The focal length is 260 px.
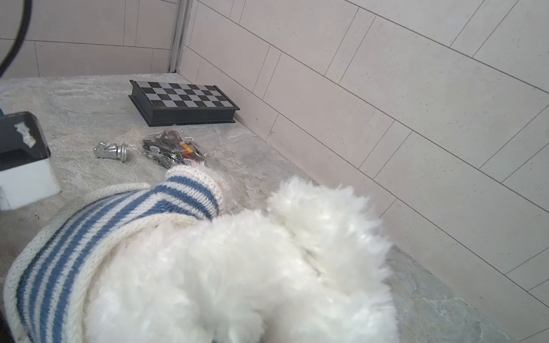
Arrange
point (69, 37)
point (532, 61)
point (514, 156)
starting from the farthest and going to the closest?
point (69, 37), point (514, 156), point (532, 61)

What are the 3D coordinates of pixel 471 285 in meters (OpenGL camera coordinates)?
(0.381, -0.213, -0.584)

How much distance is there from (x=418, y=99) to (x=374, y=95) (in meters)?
0.077

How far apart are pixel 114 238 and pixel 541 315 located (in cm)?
71.8

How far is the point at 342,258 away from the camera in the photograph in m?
0.099

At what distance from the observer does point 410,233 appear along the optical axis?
2.027ft

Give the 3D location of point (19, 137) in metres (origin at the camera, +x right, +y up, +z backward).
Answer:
(-0.132, 0.017, -0.117)

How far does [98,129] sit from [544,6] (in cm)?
72.2

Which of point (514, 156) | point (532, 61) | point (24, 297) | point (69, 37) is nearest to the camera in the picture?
point (24, 297)

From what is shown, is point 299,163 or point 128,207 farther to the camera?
point 299,163

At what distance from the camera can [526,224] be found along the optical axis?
52.5 centimetres

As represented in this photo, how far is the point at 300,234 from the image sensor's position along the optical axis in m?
0.103

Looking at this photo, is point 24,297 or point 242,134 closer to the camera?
point 24,297

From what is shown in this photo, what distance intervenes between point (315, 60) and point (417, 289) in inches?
19.01

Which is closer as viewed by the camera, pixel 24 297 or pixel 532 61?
pixel 24 297

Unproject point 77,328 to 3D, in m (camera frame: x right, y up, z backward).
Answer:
(-0.087, -0.065, -0.100)

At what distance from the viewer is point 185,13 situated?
30.00 inches

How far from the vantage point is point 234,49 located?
2.389 ft

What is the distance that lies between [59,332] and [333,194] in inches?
5.18

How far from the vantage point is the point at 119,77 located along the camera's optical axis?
635mm

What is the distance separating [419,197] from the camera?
595 mm

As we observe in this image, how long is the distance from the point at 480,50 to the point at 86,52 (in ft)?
2.690

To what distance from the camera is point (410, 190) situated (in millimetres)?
600
